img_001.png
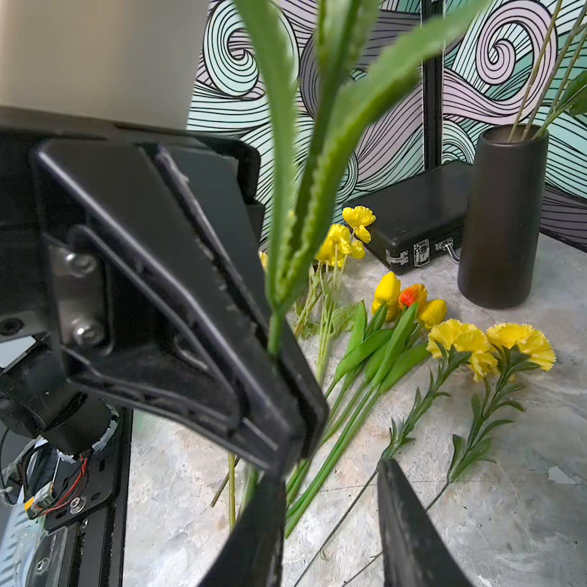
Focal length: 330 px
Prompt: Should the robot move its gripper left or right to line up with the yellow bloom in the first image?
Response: right

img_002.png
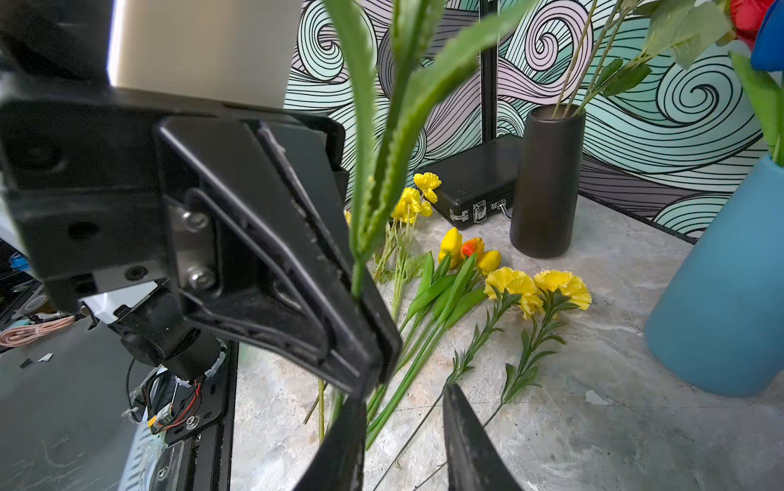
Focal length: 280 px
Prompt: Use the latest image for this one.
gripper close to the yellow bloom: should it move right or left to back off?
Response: left

